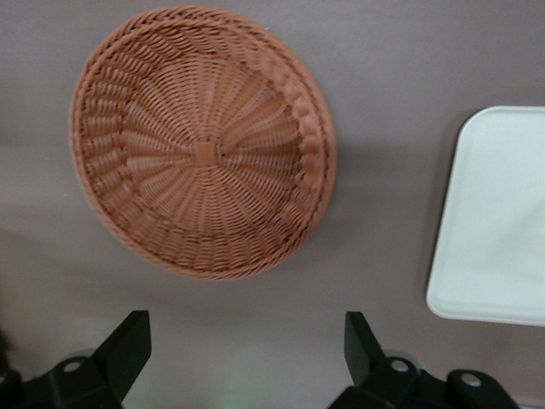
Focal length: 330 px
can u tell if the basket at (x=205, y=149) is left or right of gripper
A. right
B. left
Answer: B
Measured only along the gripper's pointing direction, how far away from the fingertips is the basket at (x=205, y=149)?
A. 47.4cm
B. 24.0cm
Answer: B
